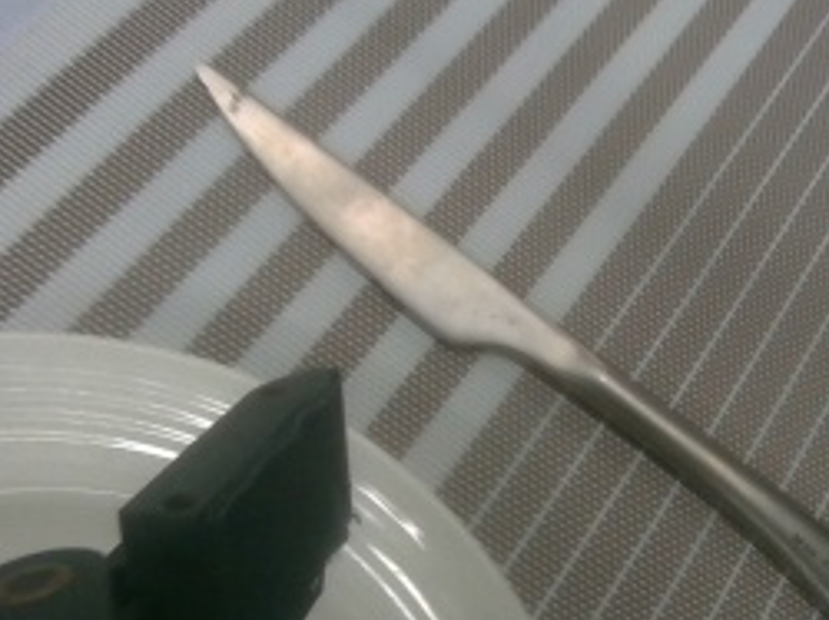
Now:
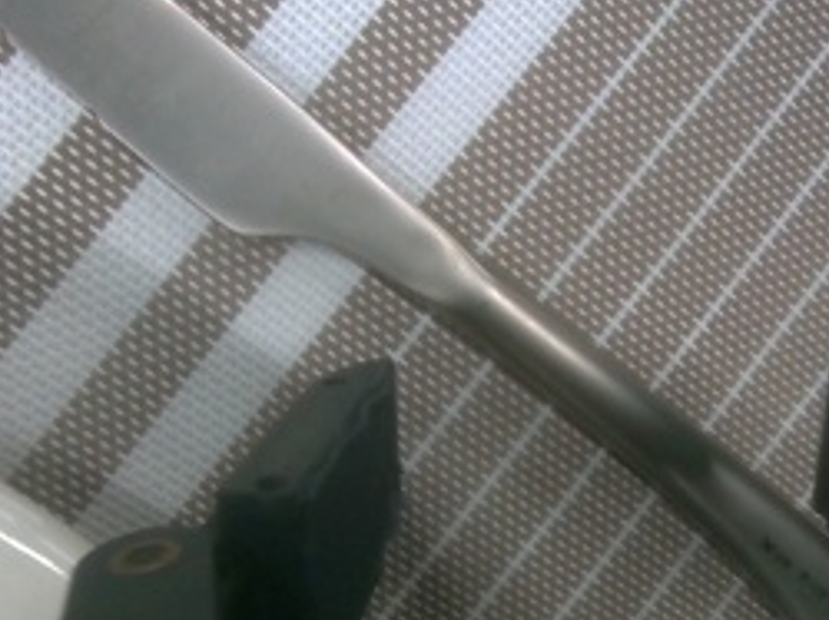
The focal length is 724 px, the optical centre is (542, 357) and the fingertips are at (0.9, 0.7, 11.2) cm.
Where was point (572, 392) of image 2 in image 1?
[657, 439]
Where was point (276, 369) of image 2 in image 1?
[473, 430]
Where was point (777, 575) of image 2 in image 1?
[809, 567]
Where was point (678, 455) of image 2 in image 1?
[730, 482]
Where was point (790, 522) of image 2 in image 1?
[813, 528]
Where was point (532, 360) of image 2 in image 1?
[631, 418]
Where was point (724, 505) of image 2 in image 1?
[766, 517]
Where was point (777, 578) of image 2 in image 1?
[810, 571]
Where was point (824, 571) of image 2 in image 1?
out of view
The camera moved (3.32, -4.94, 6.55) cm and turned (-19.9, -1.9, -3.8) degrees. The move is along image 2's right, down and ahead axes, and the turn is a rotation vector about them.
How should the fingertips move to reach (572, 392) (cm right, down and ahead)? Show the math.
Same point in image 1: (657, 439)
Lens distortion: small
Without the rotation = (657, 439) rotated by (19.9, 1.9, 3.8) degrees = (687, 193)
Parallax in y = 193 − 392 = -199 px
Pixels from centre = 193 − 357 = -164 px
Depth = (focal length × move down − pixels from centre × move ahead) ÷ parallax = (724 × (-4.94) − (-164) × 6.55) ÷ (-199) = (-3576.56 − (-1074.2)) ÷ (-199) = -2502.36 ÷ (-199) = 12.6 cm
Right of the camera = (x − centre x) × depth ÷ focal length = (572 − 542) × 12.6 ÷ 724 = 0.5 cm
Down from the camera = (y − centre y) × depth ÷ focal length = (392 − 357) × 12.6 ÷ 724 = 0.6 cm
Offset = (right, down, depth) − fingertips = (0.5, 0.6, 12.6) − (0.9, 0.7, 11.2) = (-0.4, -0.1, 1.4) cm
Would the fingertips close on that exact spot? maybe
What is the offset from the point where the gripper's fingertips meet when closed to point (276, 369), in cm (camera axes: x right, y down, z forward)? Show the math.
Same point in image 1: (473, 430)
Lens distortion: small
Without the rotation = (473, 430) rotated by (19.9, 1.9, 3.8) degrees = (500, 171)
Parallax in x = 500 − 276 = 224 px
Pixels from centre = 500 − 542 = -42 px
Depth = (focal length × move right − pixels from centre × move ahead) ÷ parallax = (724 × 3.32 − (-42) × 6.55) ÷ 224 = (2403.68 − (-275.1)) ÷ 224 = 2678.78 ÷ 224 = 12.0 cm
Right of the camera = (x − centre x) × depth ÷ focal length = (276 − 542) × 12.0 ÷ 724 = -4.4 cm
Down from the camera = (y − centre y) × depth ÷ focal length = (369 − 357) × 12.0 ÷ 724 = 0.2 cm
Offset = (right, down, depth) − fingertips = (-4.4, 0.2, 12.0) − (0.9, 0.7, 11.2) = (-5.3, -0.5, 0.8) cm
Would the fingertips close on that exact spot? no
